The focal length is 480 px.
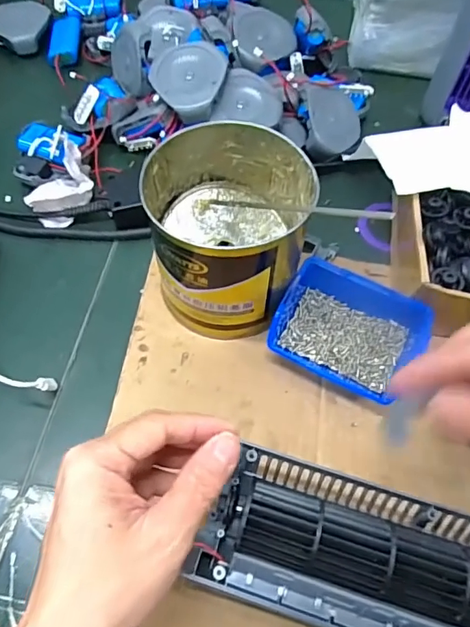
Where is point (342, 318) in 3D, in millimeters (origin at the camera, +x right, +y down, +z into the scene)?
(91, 4, 408)

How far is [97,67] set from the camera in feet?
1.874

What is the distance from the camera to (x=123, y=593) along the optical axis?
0.199 meters

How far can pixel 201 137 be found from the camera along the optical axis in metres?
0.367

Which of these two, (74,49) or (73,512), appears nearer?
(73,512)

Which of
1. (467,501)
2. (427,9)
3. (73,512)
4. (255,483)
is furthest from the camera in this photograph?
(427,9)

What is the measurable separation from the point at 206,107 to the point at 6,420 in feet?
1.095

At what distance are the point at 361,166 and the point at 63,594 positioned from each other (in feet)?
1.502

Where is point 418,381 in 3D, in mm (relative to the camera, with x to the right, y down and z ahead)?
(90, 33, 236)

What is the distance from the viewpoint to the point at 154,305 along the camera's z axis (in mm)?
420

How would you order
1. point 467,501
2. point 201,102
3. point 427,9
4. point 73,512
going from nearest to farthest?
point 73,512, point 467,501, point 201,102, point 427,9

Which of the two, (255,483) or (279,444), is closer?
(255,483)

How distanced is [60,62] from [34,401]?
403 millimetres

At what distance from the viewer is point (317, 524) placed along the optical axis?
28.7 cm

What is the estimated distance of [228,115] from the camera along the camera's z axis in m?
0.478

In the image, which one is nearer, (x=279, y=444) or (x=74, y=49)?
(x=279, y=444)

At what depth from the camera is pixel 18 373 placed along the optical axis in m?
0.382

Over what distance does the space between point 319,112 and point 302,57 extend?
0.408 ft

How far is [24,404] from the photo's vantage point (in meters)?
0.382

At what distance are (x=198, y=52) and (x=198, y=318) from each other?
10.35 inches

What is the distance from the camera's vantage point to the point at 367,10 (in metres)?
0.540

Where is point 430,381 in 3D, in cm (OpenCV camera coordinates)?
(9.4, 3.3, 23.3)

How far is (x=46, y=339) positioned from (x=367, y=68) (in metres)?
0.484
